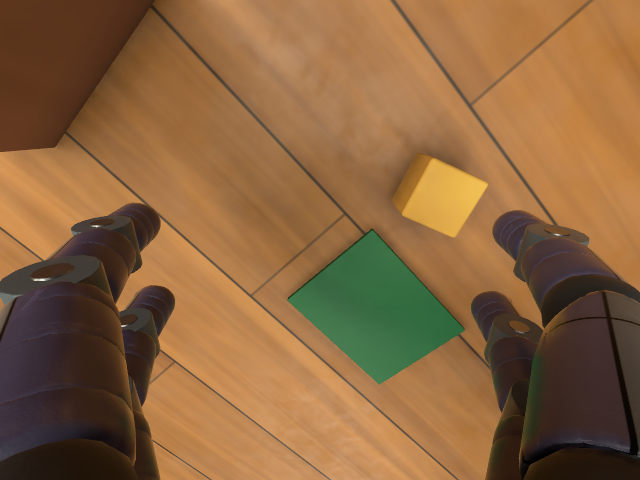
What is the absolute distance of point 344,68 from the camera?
254 mm

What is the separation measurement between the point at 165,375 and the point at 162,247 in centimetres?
17.8

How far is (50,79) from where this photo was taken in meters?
0.225

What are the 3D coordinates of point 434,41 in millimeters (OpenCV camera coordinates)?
(91, -158, 244)

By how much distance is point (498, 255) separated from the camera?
1.001 feet

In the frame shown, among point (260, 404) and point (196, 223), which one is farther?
point (260, 404)

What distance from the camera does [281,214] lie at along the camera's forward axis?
0.991 feet

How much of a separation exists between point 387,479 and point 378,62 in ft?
1.708

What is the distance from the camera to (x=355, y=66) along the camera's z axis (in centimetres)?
25.3

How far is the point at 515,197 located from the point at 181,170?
1.034 ft

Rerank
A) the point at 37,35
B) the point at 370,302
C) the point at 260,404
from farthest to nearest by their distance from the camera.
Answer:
the point at 260,404 → the point at 370,302 → the point at 37,35

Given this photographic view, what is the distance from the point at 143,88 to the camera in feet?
0.879

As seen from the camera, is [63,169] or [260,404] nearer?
[63,169]

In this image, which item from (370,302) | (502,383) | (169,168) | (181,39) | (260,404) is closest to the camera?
(502,383)

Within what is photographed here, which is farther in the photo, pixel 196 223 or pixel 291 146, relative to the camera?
pixel 196 223

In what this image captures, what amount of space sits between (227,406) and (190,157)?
12.43 inches

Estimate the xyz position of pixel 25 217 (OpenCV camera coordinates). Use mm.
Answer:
(-307, -23, 318)

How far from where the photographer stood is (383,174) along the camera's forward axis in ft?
0.928

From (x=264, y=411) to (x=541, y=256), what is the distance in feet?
1.303

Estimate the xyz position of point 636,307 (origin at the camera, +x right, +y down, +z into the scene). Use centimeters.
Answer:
(6.9, 1.5, 6.7)

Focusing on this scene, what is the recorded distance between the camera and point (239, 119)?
27.3 centimetres

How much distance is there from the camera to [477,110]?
0.260m

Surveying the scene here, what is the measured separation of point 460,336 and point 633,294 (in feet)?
0.972
